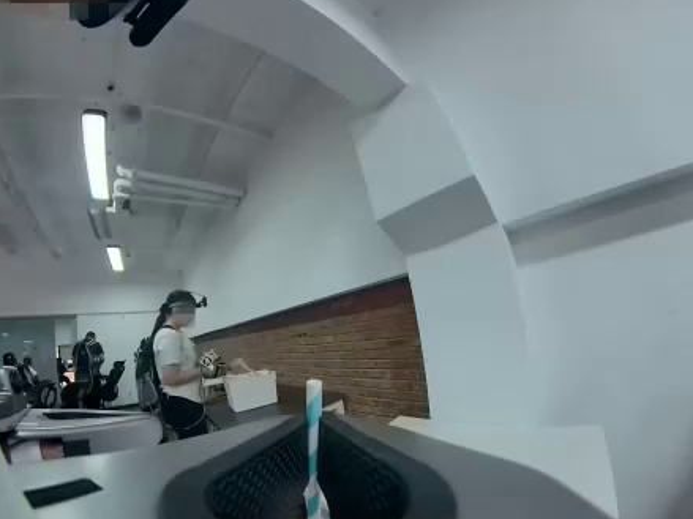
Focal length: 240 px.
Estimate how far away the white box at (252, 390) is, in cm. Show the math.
Physical size ≈ 32.4 cm
Endpoints: (227, 394), (276, 387)
Size in the image = √((276 - 227)² + (394 - 387)²) = 49 px
Depth = focal length × physical size / size in the image = 240 × 32.4 / 49 = 158.7 cm
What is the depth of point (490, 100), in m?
0.680
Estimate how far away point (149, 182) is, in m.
1.910
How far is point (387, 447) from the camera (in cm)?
7.4
